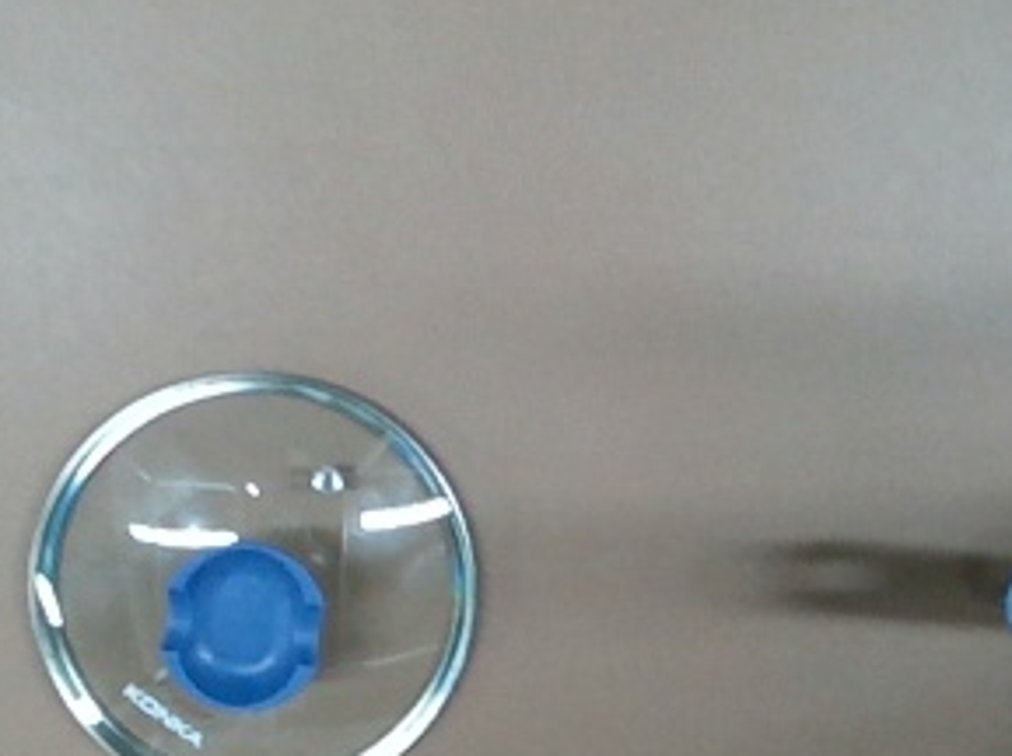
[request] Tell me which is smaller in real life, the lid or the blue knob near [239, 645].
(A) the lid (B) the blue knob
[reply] (B) the blue knob
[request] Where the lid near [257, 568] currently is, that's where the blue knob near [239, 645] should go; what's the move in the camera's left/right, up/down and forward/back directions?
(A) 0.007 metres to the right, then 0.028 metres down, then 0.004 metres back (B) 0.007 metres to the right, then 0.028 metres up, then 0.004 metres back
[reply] (B) 0.007 metres to the right, then 0.028 metres up, then 0.004 metres back
